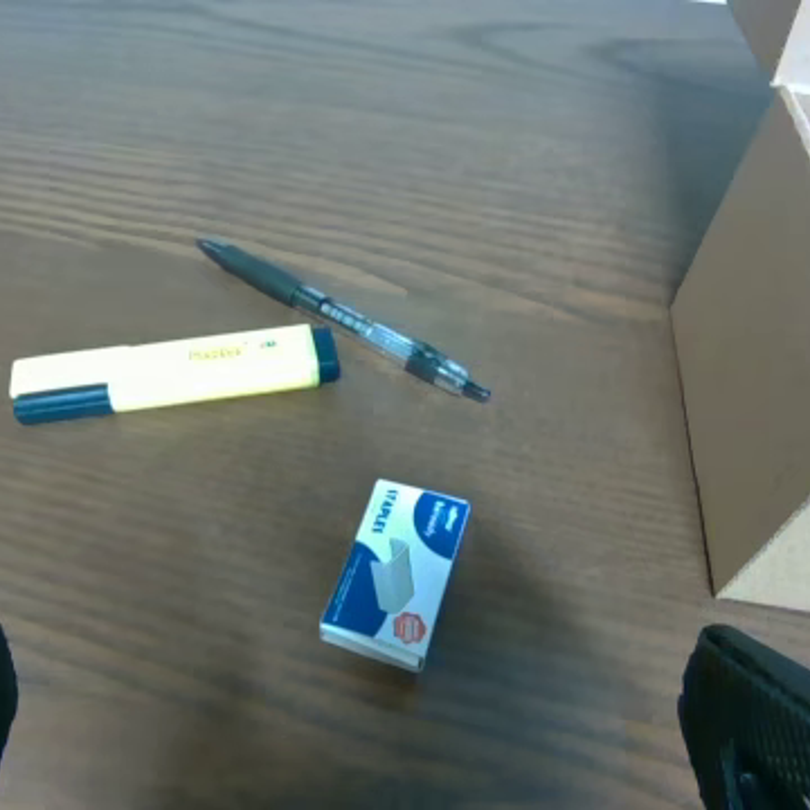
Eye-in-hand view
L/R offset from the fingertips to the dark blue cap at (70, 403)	Left 10 centimetres
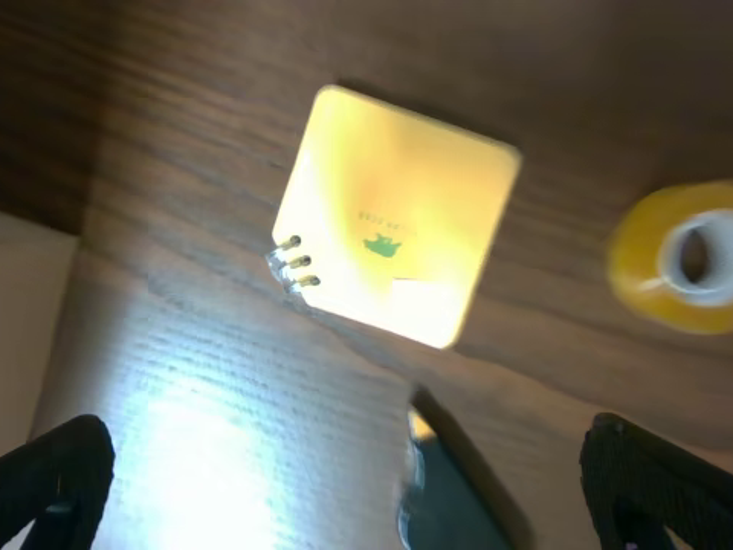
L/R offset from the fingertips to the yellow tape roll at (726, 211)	Right 14 centimetres
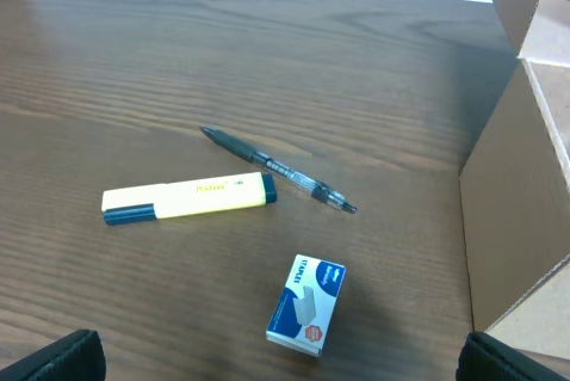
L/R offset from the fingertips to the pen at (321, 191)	Right 3 centimetres
